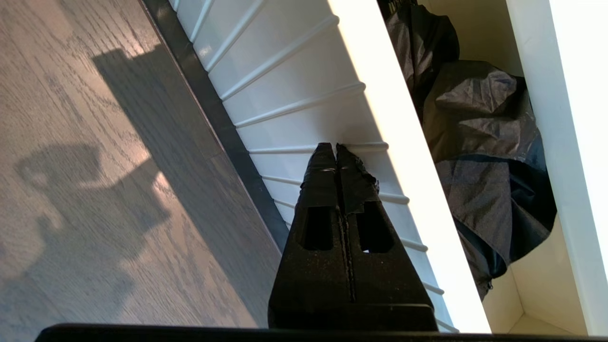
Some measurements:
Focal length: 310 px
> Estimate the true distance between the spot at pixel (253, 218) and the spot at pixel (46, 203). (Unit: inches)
10.9 in
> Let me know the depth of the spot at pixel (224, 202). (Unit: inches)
19.3 in
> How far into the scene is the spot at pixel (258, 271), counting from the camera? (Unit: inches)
20.6 in
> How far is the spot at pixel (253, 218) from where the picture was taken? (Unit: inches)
20.2 in
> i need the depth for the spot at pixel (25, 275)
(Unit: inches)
14.8 in
